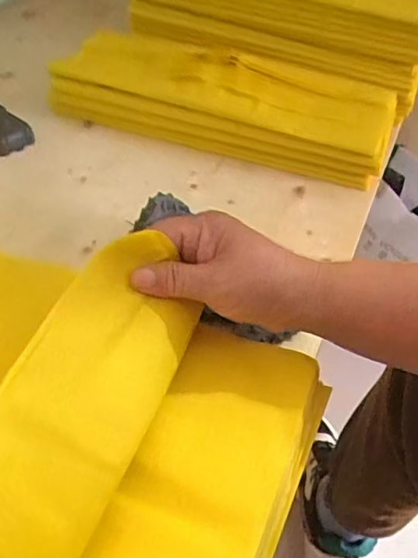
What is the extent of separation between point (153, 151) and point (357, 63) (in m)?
0.274

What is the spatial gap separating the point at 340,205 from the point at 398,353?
0.267 metres

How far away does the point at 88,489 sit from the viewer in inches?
9.84

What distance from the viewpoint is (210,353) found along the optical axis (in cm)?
34.8

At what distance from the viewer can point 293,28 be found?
0.689m

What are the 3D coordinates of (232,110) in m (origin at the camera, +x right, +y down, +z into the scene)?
(0.025, -0.175, 0.582)

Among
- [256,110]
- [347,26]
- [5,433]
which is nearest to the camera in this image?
[5,433]

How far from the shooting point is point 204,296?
1.061 ft

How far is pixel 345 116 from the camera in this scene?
587mm

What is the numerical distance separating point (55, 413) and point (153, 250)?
110mm

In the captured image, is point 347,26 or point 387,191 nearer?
point 347,26

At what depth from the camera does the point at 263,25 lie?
2.295 feet

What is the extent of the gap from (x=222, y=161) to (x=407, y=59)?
273 mm

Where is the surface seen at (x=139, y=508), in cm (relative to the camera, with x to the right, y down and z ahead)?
(-3.7, 12.2, 28.0)

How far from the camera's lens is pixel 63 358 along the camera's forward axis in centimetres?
27.0

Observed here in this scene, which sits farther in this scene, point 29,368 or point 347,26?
point 347,26

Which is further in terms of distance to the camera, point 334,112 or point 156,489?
point 334,112

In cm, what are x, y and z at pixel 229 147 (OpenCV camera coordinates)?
(2.3, -14.0, 59.8)

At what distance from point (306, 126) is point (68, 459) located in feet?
1.436

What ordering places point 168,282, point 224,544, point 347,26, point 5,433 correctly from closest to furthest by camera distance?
point 5,433 < point 224,544 < point 168,282 < point 347,26

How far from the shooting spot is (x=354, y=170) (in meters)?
0.564

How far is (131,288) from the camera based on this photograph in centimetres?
32.4

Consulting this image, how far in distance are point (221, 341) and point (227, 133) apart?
305 millimetres
